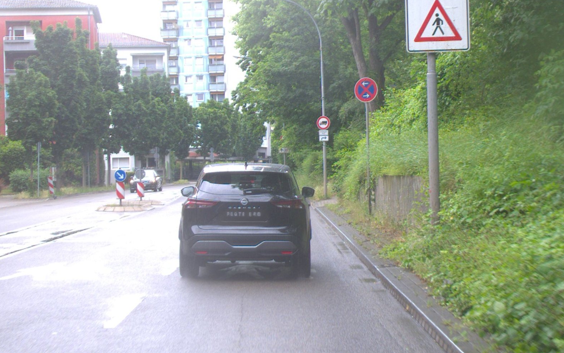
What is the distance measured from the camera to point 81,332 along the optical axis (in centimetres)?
1151

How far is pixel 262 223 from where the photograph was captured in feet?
51.6

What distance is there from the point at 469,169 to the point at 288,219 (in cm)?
258

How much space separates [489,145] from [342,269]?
2920 millimetres

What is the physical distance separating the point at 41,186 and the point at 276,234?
56.7m

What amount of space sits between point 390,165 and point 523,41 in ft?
28.4

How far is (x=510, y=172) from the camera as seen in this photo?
14.4 metres

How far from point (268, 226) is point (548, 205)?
4288mm

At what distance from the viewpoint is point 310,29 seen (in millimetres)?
62322

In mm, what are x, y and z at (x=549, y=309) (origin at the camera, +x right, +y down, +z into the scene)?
(1623, 804, 7455)

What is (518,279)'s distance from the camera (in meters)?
8.86

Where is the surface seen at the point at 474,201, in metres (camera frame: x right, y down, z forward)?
(2.26, 0.30, 14.40)

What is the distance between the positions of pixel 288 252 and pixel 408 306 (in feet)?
8.58

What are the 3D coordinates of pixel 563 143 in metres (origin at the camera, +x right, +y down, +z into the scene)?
(3.69, -0.42, 16.09)

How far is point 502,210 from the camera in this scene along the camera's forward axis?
14.3 metres

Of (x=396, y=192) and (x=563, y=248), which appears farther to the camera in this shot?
(x=396, y=192)

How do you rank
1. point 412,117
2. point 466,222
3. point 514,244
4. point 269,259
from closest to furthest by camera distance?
point 514,244
point 466,222
point 269,259
point 412,117

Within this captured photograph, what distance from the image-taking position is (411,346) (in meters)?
10.6

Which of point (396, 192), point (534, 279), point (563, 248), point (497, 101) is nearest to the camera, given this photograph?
point (534, 279)

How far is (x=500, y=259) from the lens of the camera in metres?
10.1

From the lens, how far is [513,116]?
19.5 metres

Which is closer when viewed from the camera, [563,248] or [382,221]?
[563,248]

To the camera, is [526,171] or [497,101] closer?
[526,171]
